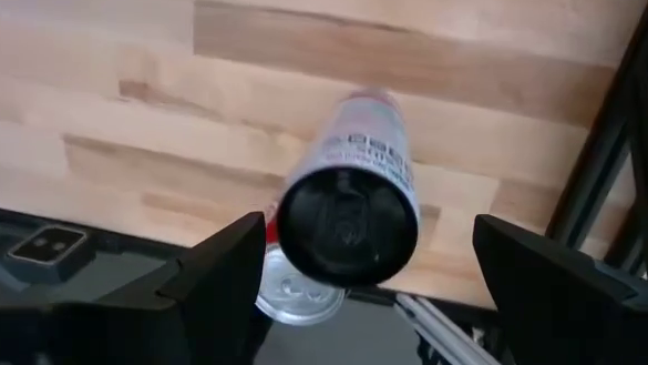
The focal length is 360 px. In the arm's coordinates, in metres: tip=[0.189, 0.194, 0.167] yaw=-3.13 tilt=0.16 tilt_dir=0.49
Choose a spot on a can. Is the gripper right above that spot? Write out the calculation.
Can: pixel (355, 192)
Where the gripper would land: (384, 186)
Error right in the image ~ -0.011 m
Error up in the image ~ -0.004 m
Image right, in the arm's axes = (cos(yaw), sin(yaw)) = (cos(-3.13), sin(-3.13)) = (-1.000, -0.012)
Image up, in the arm's axes = (-sin(yaw), cos(yaw)) = (0.012, -1.000)
Move = error right * image right + error up * image up = -0.011 * (-1.000, -0.012) + (-0.004) * (0.012, -1.000) = (0.011, 0.004) m
New position = tip + move = (0.189, 0.194) + (0.011, 0.004) = (0.200, 0.198) m
Distance to move = sqrt(0.011**2 + 0.004**2) = 0.012 m
Lined up (within 0.02 m)? 0.012 < 0.02, so yes
